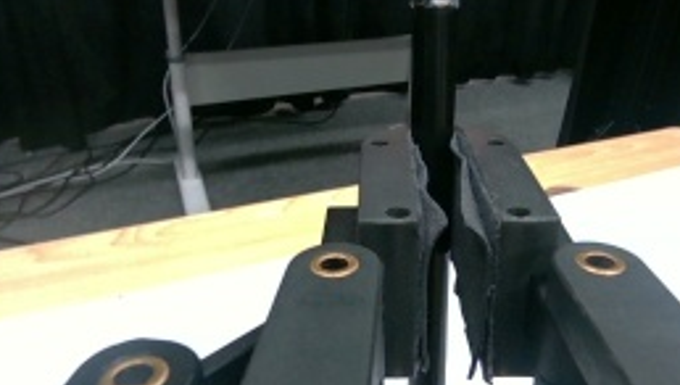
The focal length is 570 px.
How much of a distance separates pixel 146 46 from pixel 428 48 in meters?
1.926

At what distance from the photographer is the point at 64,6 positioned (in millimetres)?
1736

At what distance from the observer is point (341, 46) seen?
5.907 feet

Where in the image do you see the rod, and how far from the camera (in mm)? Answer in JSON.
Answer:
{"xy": [433, 77], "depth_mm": 108}

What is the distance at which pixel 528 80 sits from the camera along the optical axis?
105.55 inches

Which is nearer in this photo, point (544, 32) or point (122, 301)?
point (122, 301)

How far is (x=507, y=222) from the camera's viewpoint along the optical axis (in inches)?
3.18

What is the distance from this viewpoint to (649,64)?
3.946ft

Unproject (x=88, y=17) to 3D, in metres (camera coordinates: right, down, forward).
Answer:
(-0.740, -0.520, 1.773)

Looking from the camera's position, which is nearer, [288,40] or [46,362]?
[46,362]

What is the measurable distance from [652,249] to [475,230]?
34.9 centimetres

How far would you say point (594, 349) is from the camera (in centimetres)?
6.3

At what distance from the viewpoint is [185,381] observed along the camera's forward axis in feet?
0.202

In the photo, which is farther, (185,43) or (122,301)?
(185,43)

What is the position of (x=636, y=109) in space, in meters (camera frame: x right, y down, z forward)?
(0.682, -0.191, 1.256)

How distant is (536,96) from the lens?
2.570 metres

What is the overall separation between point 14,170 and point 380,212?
6.665ft

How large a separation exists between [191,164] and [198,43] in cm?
39.2
